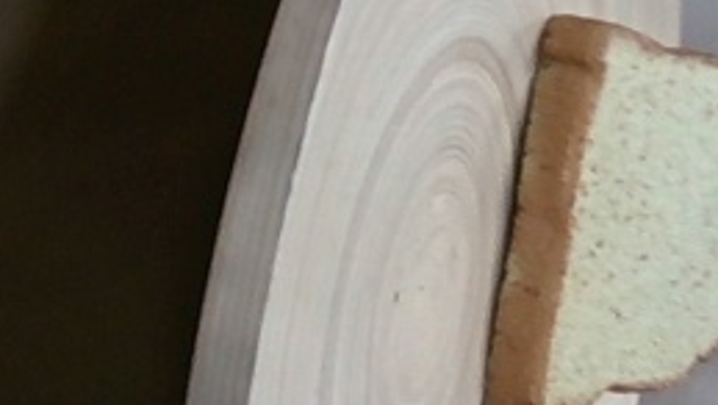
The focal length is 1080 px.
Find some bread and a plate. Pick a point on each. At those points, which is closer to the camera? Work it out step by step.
Bread: pixel (641, 223), depth ≈ 29.6 cm
Plate: pixel (381, 276), depth ≈ 22.0 cm
Comparison: 22.0 < 29.6
Closer: plate
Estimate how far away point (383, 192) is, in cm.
21.3
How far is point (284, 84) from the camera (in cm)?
12.7
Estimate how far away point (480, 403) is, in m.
0.282
